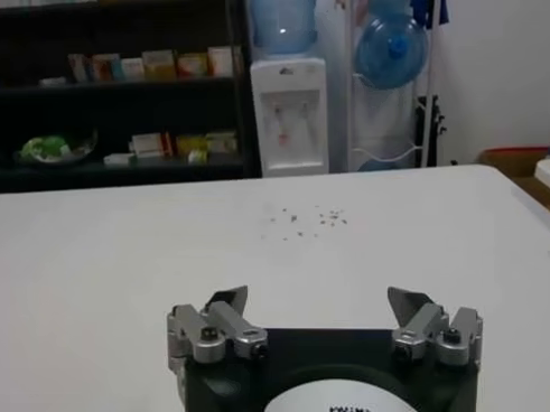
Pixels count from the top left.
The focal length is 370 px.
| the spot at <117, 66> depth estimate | 178 centimetres. |
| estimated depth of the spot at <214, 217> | 53 centimetres. |
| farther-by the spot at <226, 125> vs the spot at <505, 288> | 159 centimetres. |
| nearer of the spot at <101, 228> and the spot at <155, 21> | The spot at <101, 228>. |
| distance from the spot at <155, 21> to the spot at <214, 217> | 158 centimetres. |
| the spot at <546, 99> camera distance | 174 centimetres. |
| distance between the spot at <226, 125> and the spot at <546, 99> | 163 centimetres. |
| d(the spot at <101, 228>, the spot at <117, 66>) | 151 centimetres. |
